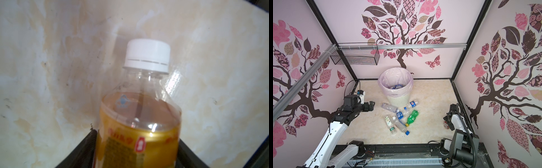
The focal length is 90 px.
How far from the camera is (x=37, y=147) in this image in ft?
0.394

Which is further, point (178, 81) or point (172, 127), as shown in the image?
point (178, 81)

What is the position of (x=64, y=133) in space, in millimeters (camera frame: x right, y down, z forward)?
(-80, 61, 114)

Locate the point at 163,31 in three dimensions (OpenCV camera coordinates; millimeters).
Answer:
(31, -43, 90)

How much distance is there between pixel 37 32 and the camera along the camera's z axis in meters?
0.095

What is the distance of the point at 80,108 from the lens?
0.108 m

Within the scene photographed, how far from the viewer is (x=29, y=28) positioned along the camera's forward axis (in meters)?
0.095

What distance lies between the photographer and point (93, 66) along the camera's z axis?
9.9cm

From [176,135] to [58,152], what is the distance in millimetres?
143

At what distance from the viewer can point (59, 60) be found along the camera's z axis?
99 mm

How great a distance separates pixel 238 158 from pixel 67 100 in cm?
20.6

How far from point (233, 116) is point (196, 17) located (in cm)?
10.5

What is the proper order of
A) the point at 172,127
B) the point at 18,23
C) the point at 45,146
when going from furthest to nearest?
the point at 45,146 → the point at 18,23 → the point at 172,127

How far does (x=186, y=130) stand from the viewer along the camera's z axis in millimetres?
107

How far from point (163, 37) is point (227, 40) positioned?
60mm

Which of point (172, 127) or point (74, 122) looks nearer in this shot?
point (172, 127)

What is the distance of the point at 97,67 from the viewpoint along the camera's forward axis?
0.099 m

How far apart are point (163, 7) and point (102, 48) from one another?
67mm

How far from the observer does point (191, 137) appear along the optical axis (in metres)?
0.108

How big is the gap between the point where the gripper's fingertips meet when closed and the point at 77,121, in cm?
6.4

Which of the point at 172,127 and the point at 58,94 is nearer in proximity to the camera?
the point at 172,127

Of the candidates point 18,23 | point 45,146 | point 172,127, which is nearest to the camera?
point 172,127

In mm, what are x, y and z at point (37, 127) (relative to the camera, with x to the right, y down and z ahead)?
(-114, 55, 115)

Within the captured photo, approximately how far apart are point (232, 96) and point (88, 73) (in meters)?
0.152

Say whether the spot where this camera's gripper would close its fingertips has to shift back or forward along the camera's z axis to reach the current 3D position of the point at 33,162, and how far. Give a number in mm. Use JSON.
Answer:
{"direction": "forward", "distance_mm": 30}

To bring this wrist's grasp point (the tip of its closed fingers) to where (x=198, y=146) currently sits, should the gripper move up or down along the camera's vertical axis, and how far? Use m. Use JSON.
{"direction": "down", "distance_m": 0.022}

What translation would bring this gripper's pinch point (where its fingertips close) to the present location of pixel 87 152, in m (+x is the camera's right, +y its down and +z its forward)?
(-0.033, 0.003, -0.020)
